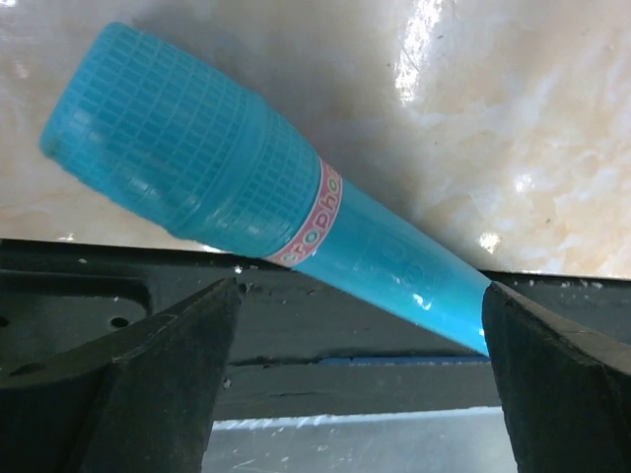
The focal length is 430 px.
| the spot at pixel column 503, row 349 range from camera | 4.8 in |
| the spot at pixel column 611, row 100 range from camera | 5.9 in |
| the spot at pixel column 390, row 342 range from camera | 8.8 in |
